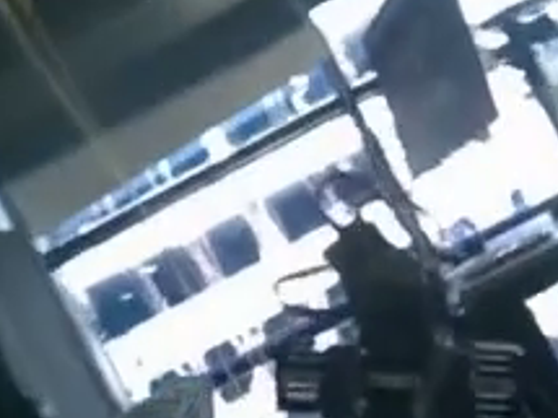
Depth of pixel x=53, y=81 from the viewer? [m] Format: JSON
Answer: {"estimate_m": 3.22}
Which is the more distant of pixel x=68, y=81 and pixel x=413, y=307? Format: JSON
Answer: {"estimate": "pixel x=68, y=81"}
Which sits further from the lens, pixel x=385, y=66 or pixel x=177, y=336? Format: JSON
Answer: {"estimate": "pixel x=177, y=336"}
